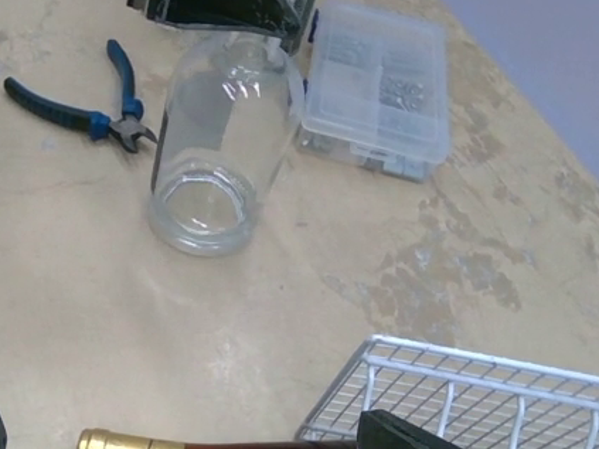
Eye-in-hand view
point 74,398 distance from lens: 39.3 cm
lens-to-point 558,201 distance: 65.3 cm
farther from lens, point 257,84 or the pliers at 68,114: the pliers at 68,114
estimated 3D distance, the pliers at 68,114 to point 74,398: 26.2 cm
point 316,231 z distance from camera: 54.4 cm
